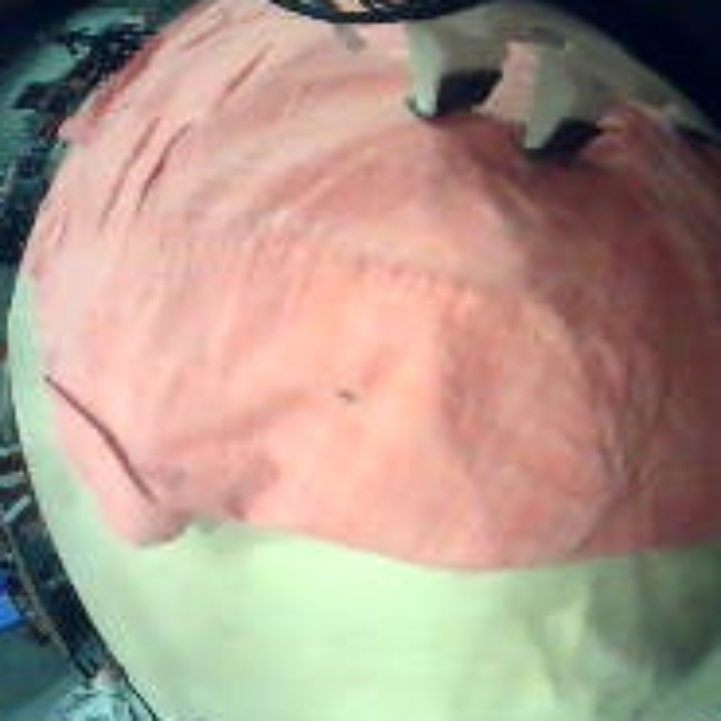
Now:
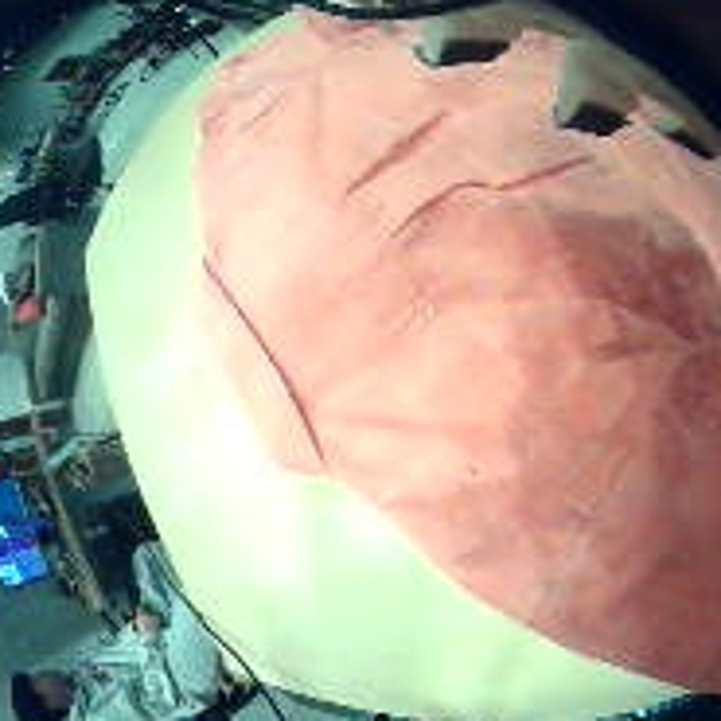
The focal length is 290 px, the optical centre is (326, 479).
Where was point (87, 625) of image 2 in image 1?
[59, 674]
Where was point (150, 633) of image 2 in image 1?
[113, 684]
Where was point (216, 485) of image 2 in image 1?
[91, 565]
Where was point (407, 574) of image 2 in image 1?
[211, 664]
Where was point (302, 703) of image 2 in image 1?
out of view
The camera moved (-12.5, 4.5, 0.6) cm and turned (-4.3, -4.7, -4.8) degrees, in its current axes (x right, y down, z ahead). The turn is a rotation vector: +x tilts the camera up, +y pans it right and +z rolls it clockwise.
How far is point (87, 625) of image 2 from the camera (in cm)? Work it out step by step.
Same point in image 1: (59, 674)
Lens distortion: too large to triangulate
Estimated depth ≈ 178.3 cm
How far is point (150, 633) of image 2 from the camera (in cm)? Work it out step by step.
Same point in image 1: (113, 684)
Lens distortion: too large to triangulate
Estimated depth ≈ 91.3 cm
